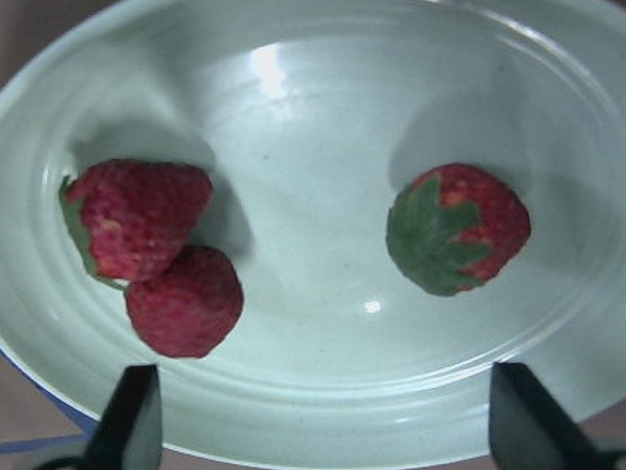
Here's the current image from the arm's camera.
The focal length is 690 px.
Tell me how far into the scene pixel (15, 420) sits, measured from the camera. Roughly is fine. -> 29 centimetres
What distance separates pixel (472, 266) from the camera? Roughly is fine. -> 16 centimetres
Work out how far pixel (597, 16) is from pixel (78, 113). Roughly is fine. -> 11 centimetres
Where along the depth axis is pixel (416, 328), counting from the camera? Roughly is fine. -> 22 centimetres
